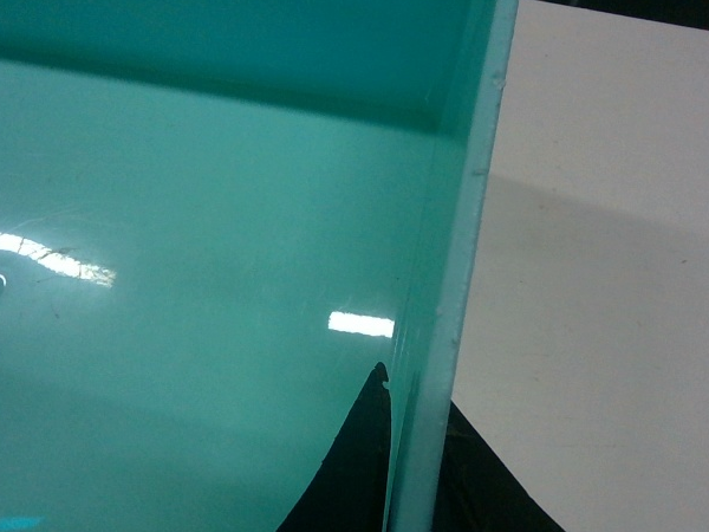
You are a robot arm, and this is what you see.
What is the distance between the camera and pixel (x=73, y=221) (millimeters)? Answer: 183 millimeters
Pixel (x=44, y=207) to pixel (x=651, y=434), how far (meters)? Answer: 0.25 meters
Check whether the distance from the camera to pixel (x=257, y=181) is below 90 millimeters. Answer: no
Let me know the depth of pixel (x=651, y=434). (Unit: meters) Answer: 0.18 meters
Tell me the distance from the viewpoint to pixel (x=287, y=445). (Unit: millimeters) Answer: 154 millimeters
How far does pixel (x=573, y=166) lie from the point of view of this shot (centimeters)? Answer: 22 centimeters
